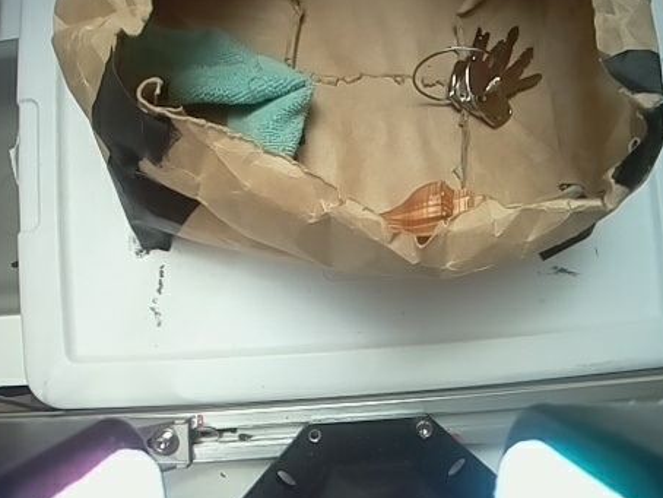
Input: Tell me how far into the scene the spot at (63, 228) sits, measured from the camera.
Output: The camera is 0.278 meters from the spot at (63, 228).
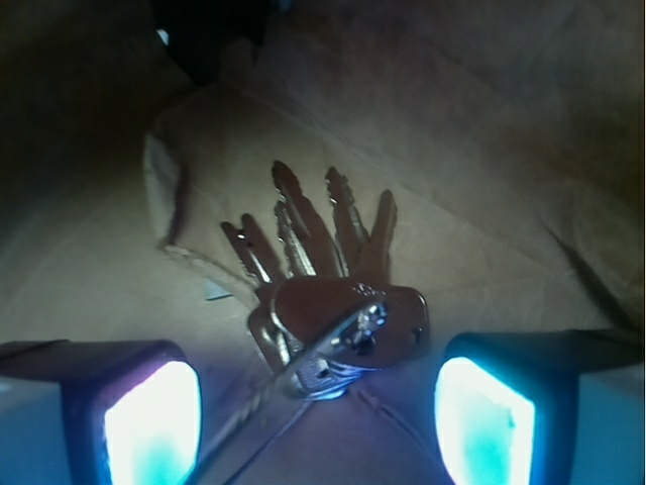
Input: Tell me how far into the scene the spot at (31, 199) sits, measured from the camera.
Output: The camera is 0.090 meters from the spot at (31, 199).
